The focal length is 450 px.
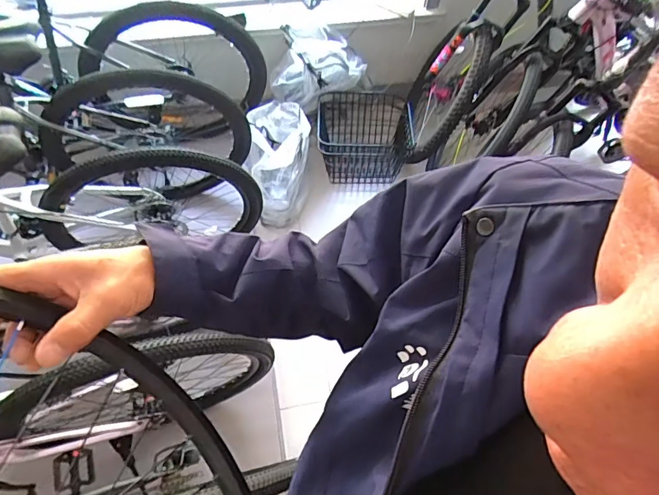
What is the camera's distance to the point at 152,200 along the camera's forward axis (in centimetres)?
136.3

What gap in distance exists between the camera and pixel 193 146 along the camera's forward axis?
1.61 m

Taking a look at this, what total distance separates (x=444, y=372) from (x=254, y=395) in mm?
1228

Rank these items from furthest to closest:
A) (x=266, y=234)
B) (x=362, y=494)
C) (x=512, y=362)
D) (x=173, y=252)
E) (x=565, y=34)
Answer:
(x=266, y=234) → (x=565, y=34) → (x=173, y=252) → (x=362, y=494) → (x=512, y=362)

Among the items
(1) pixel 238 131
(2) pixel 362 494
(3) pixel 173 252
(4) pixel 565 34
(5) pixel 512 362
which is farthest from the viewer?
(1) pixel 238 131

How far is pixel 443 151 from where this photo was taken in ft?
5.62

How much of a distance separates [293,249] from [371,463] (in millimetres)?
224

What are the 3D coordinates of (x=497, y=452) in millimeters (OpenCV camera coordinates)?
(93, 113, 249)

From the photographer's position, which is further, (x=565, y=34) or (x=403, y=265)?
(x=565, y=34)

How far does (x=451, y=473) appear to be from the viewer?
0.891 ft

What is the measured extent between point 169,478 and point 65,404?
0.30m

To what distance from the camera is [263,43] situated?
1696mm

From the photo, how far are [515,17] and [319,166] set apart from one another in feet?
2.82

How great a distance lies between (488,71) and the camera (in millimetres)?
1498

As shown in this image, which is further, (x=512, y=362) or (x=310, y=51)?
(x=310, y=51)

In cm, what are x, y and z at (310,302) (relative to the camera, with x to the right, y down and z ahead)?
(-1.9, 5.6, 46.2)

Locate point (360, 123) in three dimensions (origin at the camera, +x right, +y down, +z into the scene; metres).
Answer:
(0.129, -0.514, 1.873)

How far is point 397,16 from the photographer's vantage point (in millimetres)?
1703

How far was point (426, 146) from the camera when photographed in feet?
5.45

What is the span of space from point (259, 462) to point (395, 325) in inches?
44.54

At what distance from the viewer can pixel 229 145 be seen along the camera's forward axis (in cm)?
166.2

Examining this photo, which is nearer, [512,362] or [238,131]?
[512,362]

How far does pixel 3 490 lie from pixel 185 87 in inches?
46.18
